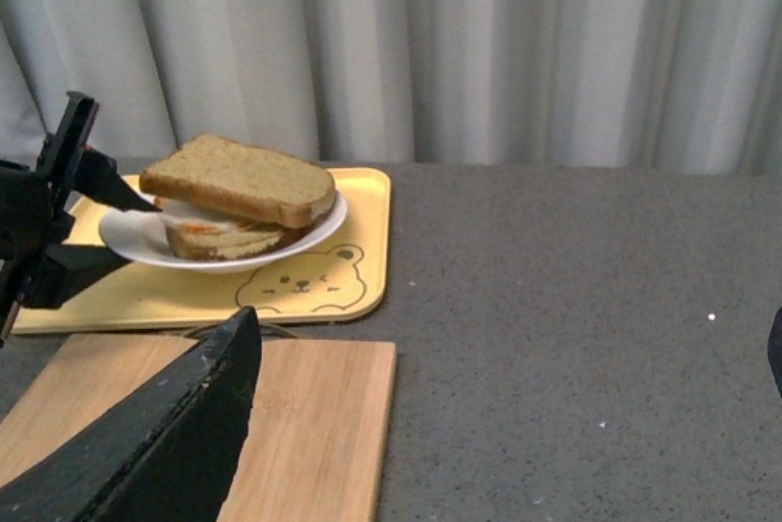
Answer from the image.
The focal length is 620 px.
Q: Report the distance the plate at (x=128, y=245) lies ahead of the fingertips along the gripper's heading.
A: 30.7 cm.
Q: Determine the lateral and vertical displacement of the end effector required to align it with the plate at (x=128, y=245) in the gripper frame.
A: 25.5 cm left and 20.6 cm down.
